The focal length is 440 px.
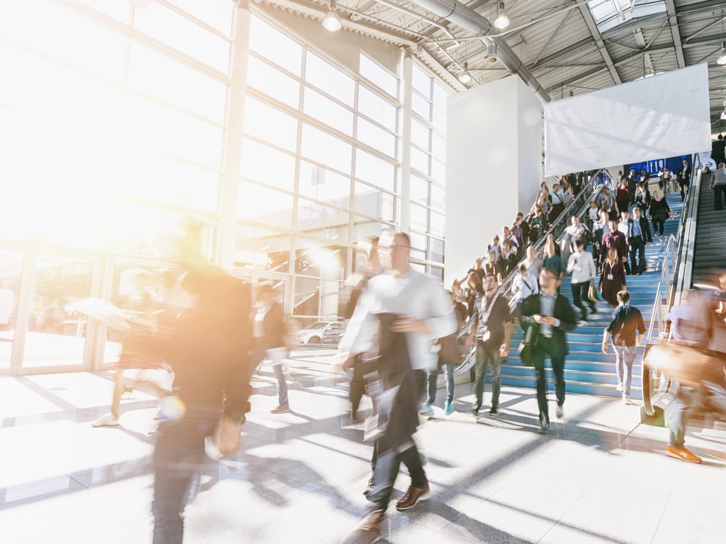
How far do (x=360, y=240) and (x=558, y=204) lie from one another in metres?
9.77

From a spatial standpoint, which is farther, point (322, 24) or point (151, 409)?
point (322, 24)

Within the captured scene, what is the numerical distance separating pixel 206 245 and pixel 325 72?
21.9 feet

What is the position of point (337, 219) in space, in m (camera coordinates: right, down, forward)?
(-0.75, -1.58, 13.46)

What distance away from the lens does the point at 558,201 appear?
459 inches

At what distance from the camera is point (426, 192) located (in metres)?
16.5

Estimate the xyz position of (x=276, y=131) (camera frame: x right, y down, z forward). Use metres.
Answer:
(-2.29, -3.77, 11.99)

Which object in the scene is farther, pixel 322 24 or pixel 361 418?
pixel 322 24

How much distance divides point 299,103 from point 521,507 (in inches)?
471

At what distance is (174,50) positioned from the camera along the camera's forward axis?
9.95 meters

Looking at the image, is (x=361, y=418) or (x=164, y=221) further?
(x=361, y=418)

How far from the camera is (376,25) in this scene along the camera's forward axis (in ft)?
42.5

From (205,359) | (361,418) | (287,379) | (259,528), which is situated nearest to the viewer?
(205,359)

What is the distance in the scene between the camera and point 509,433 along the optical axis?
14.8ft

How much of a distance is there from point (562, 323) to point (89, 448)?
15.2 ft

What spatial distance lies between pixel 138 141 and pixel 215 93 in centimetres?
245

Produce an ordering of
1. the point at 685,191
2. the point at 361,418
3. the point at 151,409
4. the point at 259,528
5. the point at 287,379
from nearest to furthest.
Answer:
the point at 259,528 → the point at 361,418 → the point at 151,409 → the point at 287,379 → the point at 685,191

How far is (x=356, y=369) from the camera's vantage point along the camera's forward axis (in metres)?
3.27

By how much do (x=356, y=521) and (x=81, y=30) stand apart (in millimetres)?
10129

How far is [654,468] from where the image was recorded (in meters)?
3.55

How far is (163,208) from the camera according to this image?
9743 millimetres

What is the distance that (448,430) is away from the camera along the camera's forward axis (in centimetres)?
469

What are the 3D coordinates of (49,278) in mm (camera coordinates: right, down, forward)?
(-5717, 119, 8334)
